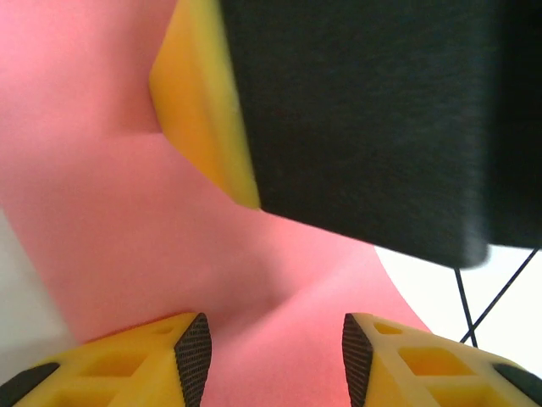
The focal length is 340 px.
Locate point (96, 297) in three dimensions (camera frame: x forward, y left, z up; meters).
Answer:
(0.079, 0.041, -0.022)

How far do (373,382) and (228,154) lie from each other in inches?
2.22

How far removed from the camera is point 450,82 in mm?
37

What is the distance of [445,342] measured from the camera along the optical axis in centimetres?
7.1

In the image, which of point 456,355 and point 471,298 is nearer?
point 456,355

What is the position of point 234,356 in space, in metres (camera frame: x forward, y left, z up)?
(0.098, 0.010, -0.045)

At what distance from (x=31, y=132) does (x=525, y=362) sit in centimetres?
27.7

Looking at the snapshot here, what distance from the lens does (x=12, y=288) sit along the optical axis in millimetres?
70

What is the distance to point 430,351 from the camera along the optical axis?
69 mm

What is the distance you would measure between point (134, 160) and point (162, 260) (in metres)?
0.03

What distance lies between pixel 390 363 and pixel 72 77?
0.290ft

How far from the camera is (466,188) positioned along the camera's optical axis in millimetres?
41

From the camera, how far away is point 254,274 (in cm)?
10.1

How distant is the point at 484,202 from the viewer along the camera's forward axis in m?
0.04

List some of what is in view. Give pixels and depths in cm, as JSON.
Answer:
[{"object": "paper", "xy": [153, 238], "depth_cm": 8.4}]

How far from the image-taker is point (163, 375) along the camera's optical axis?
0.06m

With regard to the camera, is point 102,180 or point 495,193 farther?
point 102,180

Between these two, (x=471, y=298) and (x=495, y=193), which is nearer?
(x=495, y=193)
